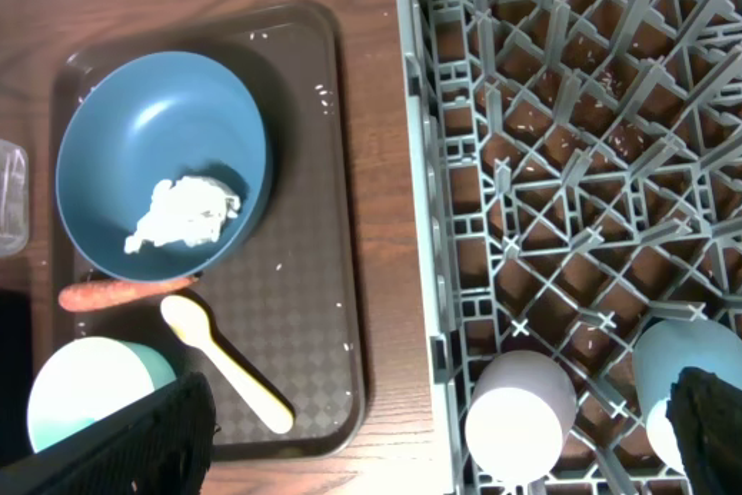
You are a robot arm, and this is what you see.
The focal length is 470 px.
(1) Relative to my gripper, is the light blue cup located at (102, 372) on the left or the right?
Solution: left
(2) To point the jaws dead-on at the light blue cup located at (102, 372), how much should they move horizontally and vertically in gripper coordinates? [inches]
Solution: left 11.7 in, down 8.1 in
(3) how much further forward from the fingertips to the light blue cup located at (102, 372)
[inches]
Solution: 9.9 in
